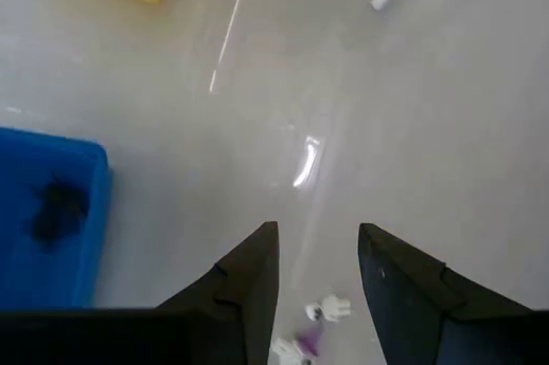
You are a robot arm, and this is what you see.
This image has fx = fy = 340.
If the camera turned toward the black trinket and badly overshot, from which edge of the view would the black trinket leave, left or right?
=> Right.
Suppose a hand presses on the camera-view right side of the black trinket and shoves it sideways; will the black trinket go toward the gripper or away from the gripper?
=> Away from the gripper.
